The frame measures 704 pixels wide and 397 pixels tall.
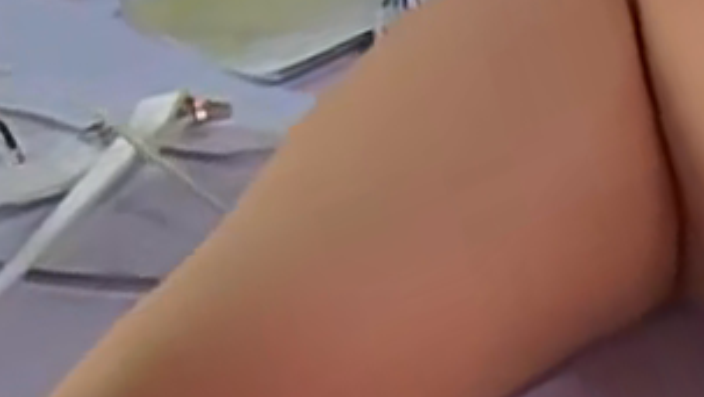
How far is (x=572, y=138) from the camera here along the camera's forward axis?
34.5 centimetres

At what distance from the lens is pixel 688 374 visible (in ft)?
1.18

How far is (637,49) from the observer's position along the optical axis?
1.196 ft

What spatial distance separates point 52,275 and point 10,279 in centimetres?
1.1

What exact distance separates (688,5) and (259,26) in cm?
18.2

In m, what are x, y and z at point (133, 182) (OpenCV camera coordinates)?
(-0.059, -0.004, 0.423)

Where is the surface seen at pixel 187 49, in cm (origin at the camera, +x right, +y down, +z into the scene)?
(-5.1, -4.6, 48.7)

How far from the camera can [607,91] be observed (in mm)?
355

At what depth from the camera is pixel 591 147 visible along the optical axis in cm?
34.7

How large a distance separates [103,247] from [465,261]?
0.12 m

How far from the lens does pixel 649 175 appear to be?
0.36 m

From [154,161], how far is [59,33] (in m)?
0.09

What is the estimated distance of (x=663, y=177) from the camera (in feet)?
1.18

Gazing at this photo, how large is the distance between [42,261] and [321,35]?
0.485 ft

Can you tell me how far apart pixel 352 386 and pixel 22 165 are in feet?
0.56

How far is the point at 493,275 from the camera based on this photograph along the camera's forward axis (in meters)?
0.33

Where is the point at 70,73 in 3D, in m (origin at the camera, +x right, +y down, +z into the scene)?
(-0.084, -0.038, 0.470)

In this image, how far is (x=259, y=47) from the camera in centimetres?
49.6
